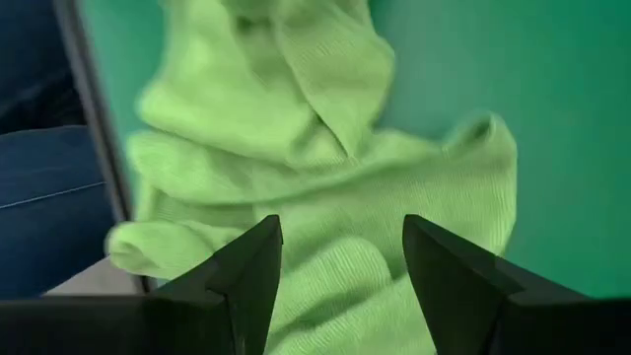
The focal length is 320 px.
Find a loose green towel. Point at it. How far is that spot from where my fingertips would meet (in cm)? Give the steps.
Where the fingertips would meet: at (344, 231), depth ≈ 10.9 cm
Loose green towel: at (295, 169), depth ≈ 18.8 cm
Ahead = object depth − fingertip depth = 18.8 − 10.9 = 7.9 cm
Right of the fingertips ≈ -2.1 cm
Down from the fingertips ≈ -2.3 cm
Total distance = √(ahead² + right² + down²) = √(7.9² + (-2.1)² + (-2.3)²) = 8.5 cm
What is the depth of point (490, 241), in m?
0.176
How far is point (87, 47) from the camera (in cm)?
23.7
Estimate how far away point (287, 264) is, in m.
0.190
